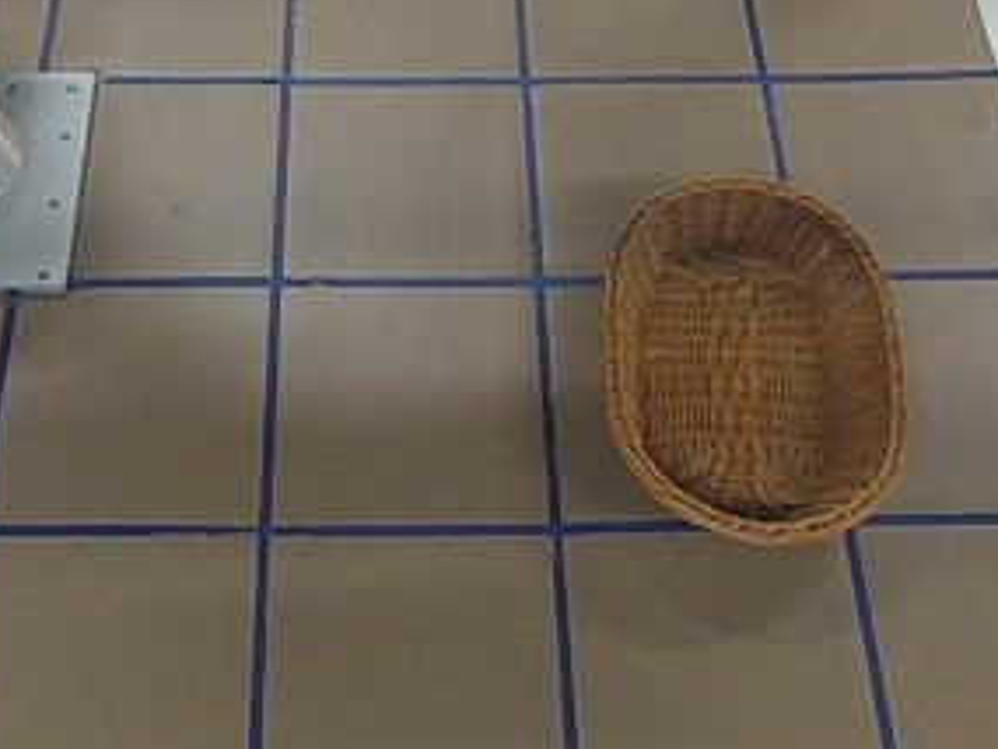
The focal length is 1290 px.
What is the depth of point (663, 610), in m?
1.028
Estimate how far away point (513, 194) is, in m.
1.229
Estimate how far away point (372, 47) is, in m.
1.320
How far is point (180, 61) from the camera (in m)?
1.309
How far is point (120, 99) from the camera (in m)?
1.291
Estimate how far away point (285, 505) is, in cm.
107.4
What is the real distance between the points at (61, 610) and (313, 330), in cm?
32.1
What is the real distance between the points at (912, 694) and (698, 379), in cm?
29.9
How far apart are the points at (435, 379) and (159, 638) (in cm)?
31.9
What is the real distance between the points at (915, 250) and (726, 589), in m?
0.388
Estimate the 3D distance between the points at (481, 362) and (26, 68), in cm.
56.1
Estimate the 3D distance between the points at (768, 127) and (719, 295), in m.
0.215
